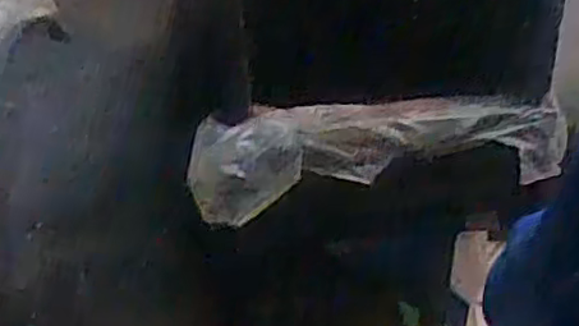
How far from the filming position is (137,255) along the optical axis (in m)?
1.197

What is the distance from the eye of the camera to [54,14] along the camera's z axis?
133.4 centimetres

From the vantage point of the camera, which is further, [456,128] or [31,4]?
[31,4]

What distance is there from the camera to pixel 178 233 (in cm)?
121.2

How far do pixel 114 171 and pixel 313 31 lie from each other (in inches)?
14.04

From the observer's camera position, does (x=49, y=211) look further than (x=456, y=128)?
Yes

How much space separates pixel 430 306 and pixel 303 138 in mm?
512

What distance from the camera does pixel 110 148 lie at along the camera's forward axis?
3.778 ft

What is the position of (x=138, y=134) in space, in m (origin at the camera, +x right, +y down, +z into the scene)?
(-0.220, -0.041, 1.159)

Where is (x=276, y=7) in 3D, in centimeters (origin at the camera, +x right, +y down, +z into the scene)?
(-1.6, -19.2, 98.2)

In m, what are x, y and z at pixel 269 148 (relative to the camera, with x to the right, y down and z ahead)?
(-0.022, -0.015, 0.870)

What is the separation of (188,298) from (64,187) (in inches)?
10.60

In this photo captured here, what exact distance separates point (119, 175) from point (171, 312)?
242 millimetres

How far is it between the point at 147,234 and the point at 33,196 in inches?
7.31

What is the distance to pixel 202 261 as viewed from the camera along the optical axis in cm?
122.7

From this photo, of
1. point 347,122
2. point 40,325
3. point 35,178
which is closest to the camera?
point 347,122

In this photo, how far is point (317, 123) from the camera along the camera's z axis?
87.7 centimetres

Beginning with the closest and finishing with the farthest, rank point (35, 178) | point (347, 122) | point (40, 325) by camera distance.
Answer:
point (347, 122)
point (35, 178)
point (40, 325)

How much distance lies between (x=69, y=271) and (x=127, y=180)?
0.161m

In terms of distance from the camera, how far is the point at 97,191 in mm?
1146

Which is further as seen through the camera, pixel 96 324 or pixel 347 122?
pixel 96 324

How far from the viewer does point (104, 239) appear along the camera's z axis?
3.856ft

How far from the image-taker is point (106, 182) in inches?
44.99
